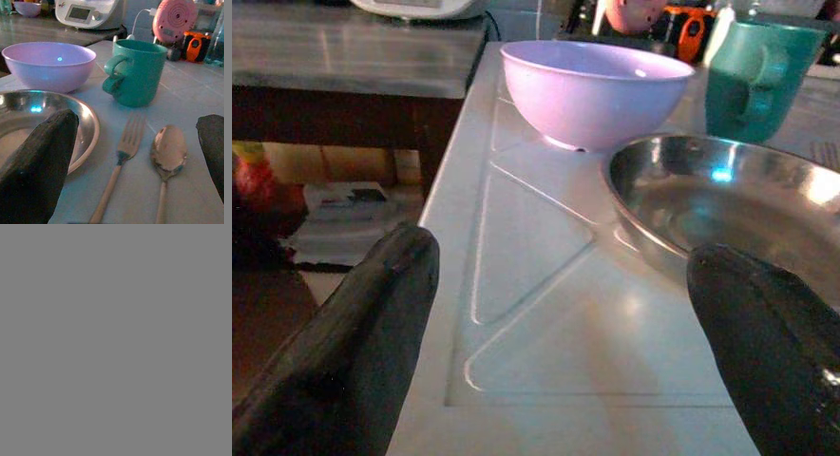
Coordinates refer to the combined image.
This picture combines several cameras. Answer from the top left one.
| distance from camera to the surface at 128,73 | 256 mm |
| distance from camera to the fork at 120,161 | 197 mm |
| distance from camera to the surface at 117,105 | 295 mm |
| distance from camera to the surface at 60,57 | 351 mm |
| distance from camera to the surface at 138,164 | 194 mm |
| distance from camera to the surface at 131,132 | 237 mm |
